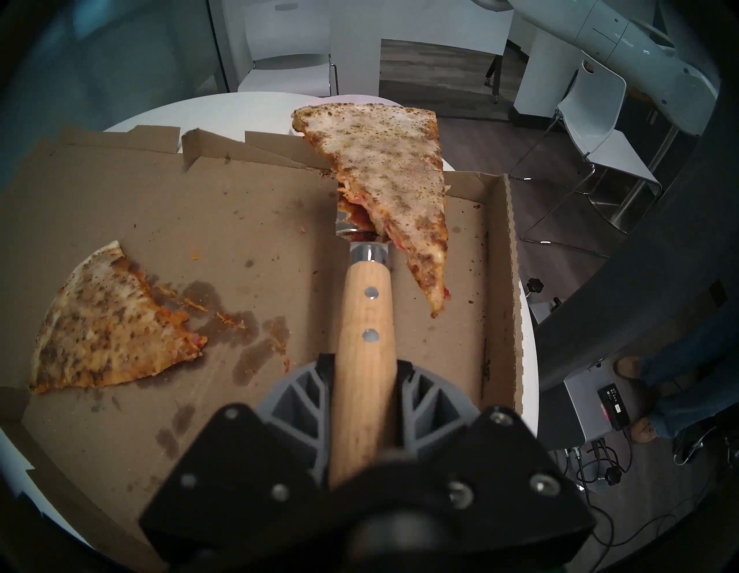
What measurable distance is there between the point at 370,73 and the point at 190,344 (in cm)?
199.7

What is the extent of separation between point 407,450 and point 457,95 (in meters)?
2.845

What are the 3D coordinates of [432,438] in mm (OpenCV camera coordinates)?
(18, 42, 73)

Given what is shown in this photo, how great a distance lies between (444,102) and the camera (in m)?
2.140

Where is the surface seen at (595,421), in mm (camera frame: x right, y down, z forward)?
(509, 306, 539)

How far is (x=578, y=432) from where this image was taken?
544mm

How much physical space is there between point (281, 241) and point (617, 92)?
47.89 inches

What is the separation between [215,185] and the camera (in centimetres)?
32.7

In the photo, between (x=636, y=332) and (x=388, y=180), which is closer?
(x=388, y=180)

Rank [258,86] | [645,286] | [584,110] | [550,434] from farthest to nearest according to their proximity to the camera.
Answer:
1. [258,86]
2. [584,110]
3. [550,434]
4. [645,286]

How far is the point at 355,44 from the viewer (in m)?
1.467

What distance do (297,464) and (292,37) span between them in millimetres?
1924

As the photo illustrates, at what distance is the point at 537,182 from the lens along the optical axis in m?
1.594

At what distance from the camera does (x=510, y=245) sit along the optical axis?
0.738ft

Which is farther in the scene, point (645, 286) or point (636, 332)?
point (636, 332)

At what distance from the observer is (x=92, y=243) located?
275mm

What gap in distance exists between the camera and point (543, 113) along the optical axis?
6.223 feet

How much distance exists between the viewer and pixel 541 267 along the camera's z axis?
1.234 metres

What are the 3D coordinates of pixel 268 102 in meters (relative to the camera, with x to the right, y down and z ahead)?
(-0.186, -0.340, 0.486)

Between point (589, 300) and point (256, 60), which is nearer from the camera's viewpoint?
point (589, 300)

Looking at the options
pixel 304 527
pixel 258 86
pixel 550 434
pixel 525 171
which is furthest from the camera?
pixel 525 171

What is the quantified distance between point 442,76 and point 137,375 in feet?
10.661

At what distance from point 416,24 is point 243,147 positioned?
2.628 m
